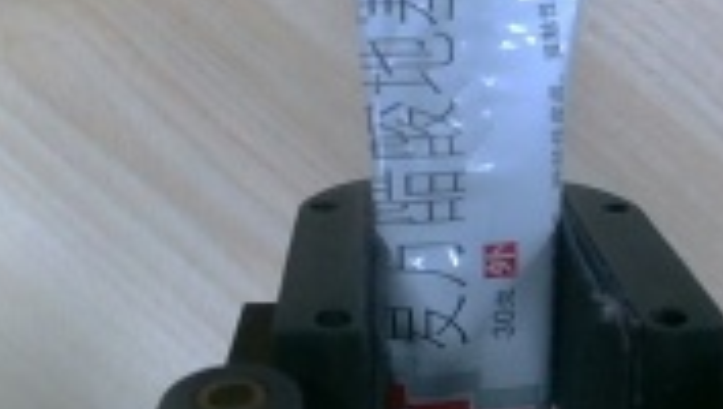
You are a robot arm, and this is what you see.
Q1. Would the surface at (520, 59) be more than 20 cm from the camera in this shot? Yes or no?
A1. no

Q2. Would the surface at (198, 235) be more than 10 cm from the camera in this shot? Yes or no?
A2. yes

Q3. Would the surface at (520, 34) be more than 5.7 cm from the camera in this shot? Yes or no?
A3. yes

